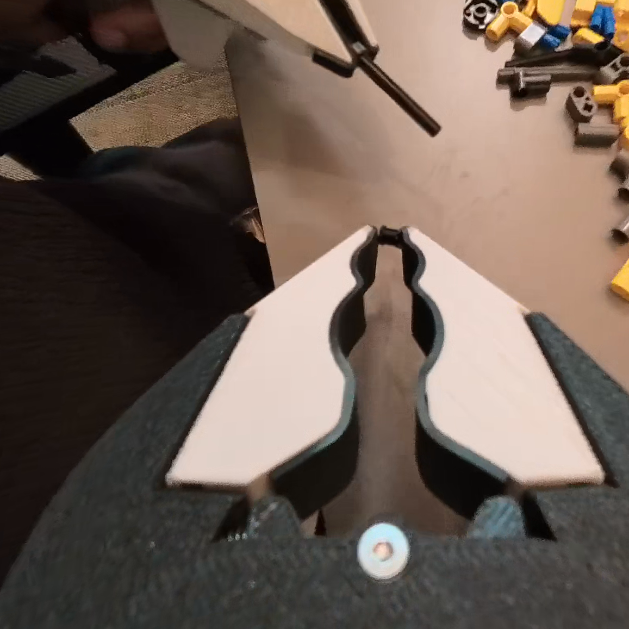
* **Euclidean distance the surface at (192, 87) to the surface at (82, 67):** 97 centimeters
* **d(the surface at (592, 272), the surface at (173, 564)):** 16 centimeters
* **farther from viewpoint the surface at (192, 87) vs the surface at (592, 452):** the surface at (192, 87)
* **nearest pick (the surface at (173, 564), the surface at (565, 44)):** the surface at (173, 564)
* **the surface at (82, 67) z-depth:** 28 centimeters
* **depth at the surface at (13, 262):** 20 centimeters
* **distance the surface at (592, 452) to the surface at (13, 262):** 21 centimeters
* **the surface at (592, 272) observed depth:** 15 centimeters
